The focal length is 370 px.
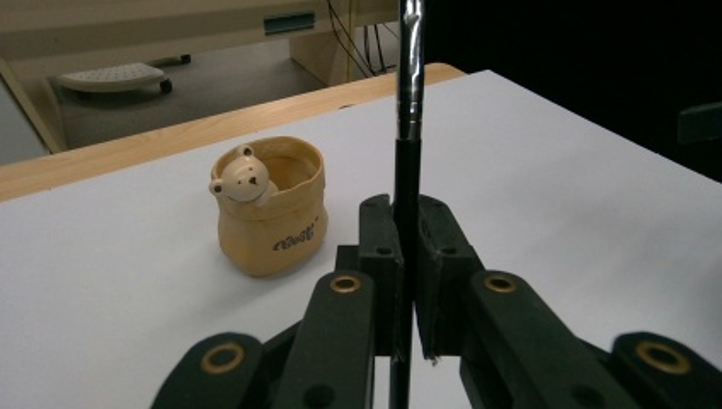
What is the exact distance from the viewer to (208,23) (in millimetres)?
1290

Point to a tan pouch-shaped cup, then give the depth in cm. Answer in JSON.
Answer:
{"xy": [271, 208], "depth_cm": 23.8}

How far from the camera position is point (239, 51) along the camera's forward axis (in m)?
2.140

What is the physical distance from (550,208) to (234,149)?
0.973ft

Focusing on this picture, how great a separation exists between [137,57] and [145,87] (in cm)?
58.6

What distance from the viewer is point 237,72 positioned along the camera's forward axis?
1938 mm

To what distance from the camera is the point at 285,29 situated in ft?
4.790

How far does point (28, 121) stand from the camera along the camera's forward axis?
113.8 centimetres

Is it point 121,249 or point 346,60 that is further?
point 346,60

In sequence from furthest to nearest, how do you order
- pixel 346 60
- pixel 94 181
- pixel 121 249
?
pixel 346 60
pixel 94 181
pixel 121 249

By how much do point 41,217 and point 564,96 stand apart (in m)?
1.290

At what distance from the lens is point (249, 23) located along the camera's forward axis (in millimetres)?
1368

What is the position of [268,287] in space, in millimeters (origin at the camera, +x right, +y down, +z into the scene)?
(-68, 62, 274)

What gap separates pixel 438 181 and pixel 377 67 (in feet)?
5.518

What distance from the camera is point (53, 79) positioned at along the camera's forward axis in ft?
5.180

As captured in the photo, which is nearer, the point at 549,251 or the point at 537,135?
the point at 549,251

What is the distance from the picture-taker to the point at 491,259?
12.06 inches

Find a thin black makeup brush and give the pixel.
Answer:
[407,145]

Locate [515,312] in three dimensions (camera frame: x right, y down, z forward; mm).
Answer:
(26, 18, 62)
